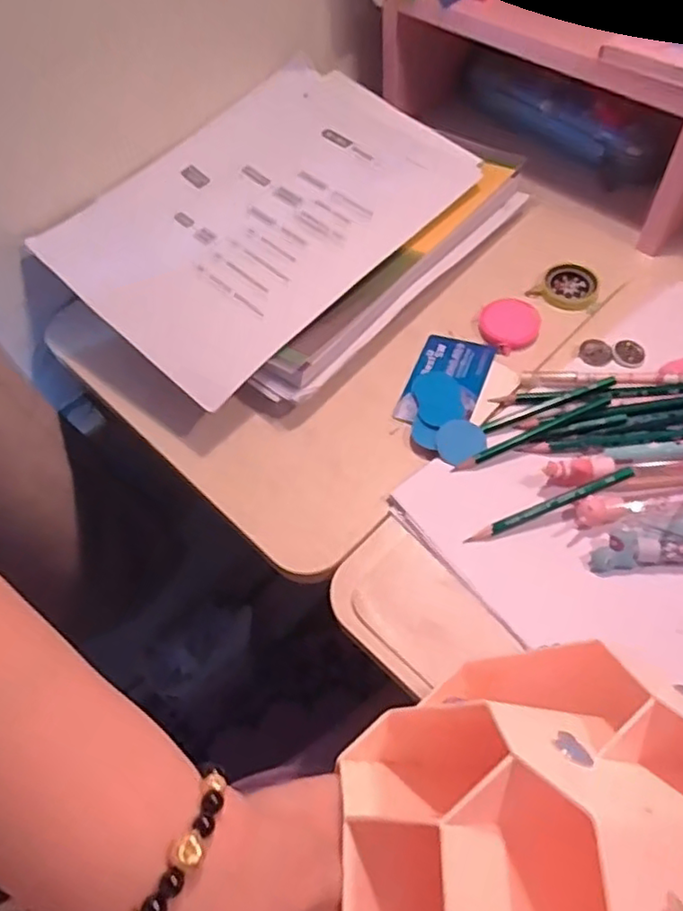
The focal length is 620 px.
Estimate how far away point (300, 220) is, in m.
0.474
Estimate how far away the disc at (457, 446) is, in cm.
42.7
